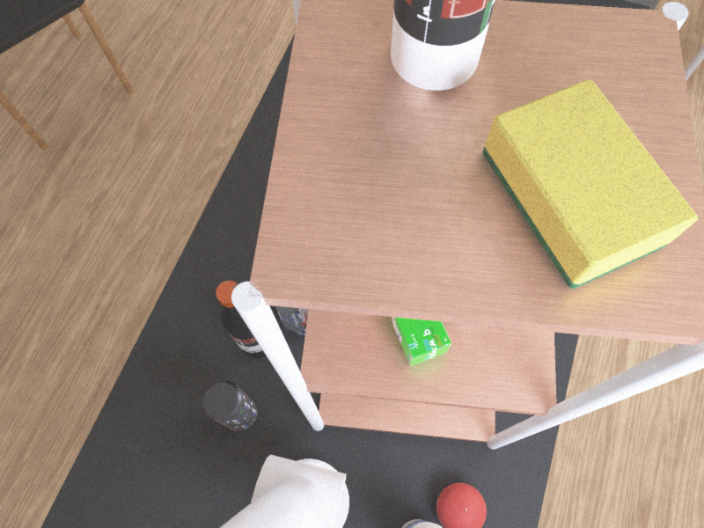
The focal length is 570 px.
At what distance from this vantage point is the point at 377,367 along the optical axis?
60.1 cm

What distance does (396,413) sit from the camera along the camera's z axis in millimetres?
865

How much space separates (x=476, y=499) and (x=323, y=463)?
0.217 meters

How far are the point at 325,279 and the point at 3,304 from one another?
1.949 meters

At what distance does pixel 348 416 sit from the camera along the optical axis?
2.833 feet

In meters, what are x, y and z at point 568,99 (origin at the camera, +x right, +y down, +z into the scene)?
(0.125, -0.095, 0.332)

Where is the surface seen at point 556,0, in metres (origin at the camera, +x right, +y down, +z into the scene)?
(0.427, -0.550, 1.195)

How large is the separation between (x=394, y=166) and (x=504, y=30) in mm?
136

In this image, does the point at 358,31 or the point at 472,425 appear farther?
the point at 472,425

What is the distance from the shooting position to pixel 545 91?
0.379 meters

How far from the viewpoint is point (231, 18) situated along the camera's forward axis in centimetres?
237.1

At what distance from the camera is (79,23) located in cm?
237.3

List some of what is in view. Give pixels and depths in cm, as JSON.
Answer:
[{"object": "can", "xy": [229, 406], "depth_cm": 75.3}, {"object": "sponge", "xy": [584, 183], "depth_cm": 31.0}]

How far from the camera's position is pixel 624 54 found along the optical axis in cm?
39.0

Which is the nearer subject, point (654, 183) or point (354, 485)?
point (654, 183)

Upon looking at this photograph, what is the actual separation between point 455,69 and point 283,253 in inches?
6.30

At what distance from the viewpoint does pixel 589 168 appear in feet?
1.029
